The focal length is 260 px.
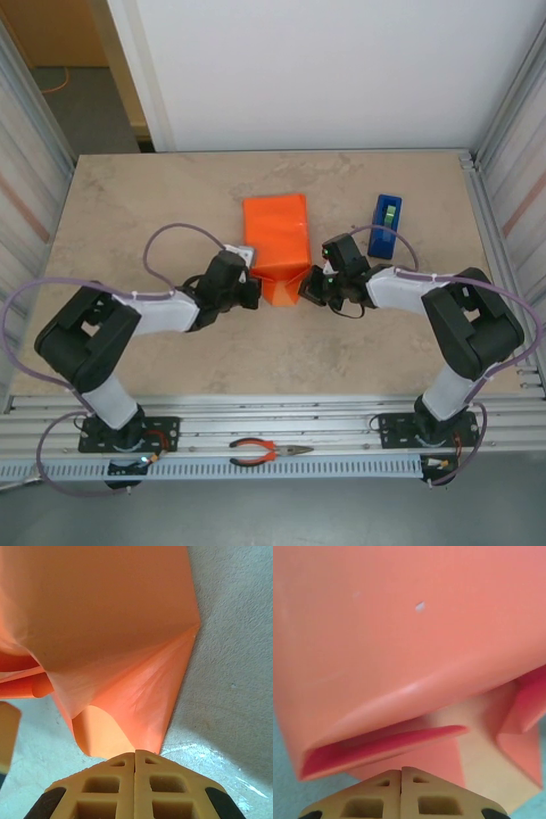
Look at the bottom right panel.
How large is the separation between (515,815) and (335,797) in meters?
0.11

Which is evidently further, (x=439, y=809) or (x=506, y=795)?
(x=506, y=795)

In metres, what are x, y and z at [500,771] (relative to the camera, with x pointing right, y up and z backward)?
(0.051, -0.050, -0.145)

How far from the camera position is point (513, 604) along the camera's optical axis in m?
0.08

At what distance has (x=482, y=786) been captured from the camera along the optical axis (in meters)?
0.14

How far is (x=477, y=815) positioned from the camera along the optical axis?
61 mm

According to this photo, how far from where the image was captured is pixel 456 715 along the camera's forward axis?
14.4 cm

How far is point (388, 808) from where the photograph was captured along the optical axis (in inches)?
2.54

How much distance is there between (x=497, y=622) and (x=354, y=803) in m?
0.07

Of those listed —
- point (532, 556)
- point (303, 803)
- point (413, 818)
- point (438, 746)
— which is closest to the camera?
point (413, 818)

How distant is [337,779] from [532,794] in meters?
0.11

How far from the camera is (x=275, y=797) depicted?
0.11 meters

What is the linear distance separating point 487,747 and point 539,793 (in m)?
0.04

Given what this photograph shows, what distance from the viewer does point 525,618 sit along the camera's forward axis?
0.08m

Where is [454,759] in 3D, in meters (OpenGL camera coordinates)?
(0.024, -0.041, -0.137)

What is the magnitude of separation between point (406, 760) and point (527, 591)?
9.0 centimetres

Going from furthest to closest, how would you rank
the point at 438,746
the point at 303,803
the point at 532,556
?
the point at 438,746
the point at 303,803
the point at 532,556

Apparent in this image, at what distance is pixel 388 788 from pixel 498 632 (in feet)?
0.18

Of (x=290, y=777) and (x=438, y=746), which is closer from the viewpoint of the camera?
(x=290, y=777)

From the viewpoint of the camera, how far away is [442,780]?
0.263 feet

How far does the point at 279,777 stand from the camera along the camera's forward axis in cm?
10.8

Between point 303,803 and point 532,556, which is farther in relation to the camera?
point 303,803

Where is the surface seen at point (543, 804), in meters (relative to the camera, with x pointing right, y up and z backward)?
(0.077, -0.070, -0.147)
